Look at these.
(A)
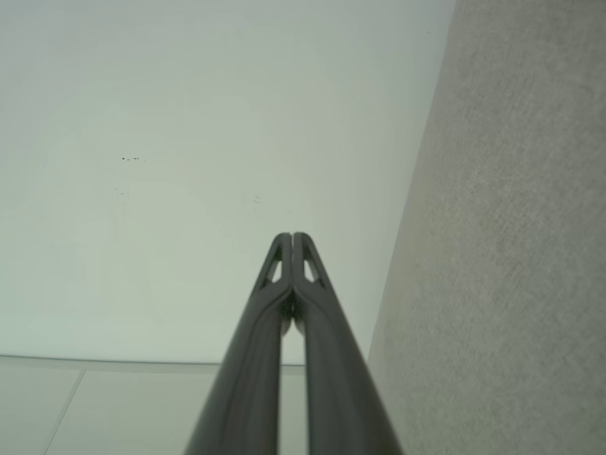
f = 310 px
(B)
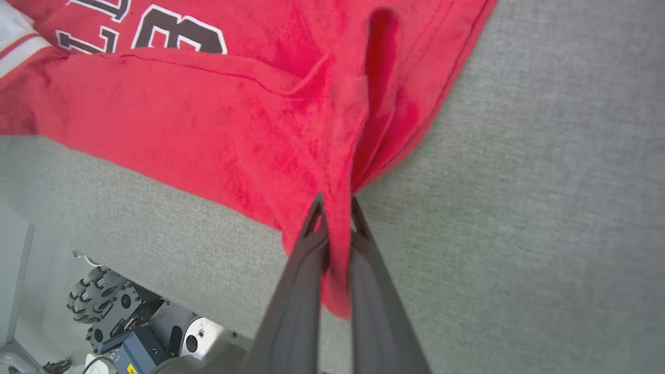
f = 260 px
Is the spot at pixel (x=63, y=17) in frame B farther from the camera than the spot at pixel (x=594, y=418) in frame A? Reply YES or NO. YES.
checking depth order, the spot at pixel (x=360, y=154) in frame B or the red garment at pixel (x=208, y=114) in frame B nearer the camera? The spot at pixel (x=360, y=154) in frame B.
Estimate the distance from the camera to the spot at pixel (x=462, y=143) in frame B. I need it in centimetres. Around 12.3 cm.
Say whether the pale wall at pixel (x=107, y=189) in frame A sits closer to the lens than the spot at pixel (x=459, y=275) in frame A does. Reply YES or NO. NO.
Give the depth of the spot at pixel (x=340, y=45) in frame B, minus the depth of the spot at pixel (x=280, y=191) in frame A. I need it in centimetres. -52.3 cm.
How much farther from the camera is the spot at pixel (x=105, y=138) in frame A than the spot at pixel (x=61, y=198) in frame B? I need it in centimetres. 37.5 cm.
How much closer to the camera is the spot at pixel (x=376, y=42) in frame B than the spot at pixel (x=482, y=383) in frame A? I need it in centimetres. 10.2 cm.
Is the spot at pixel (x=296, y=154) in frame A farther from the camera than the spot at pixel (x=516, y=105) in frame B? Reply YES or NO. YES.
